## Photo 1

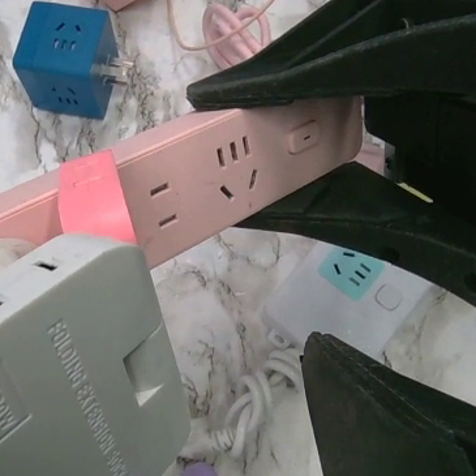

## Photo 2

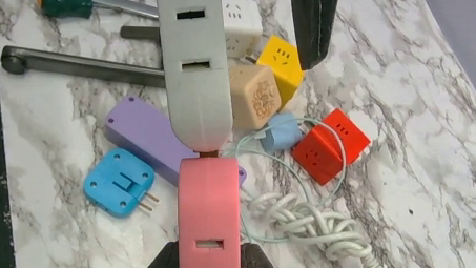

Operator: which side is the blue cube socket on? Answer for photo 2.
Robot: left
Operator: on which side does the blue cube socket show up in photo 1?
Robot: left
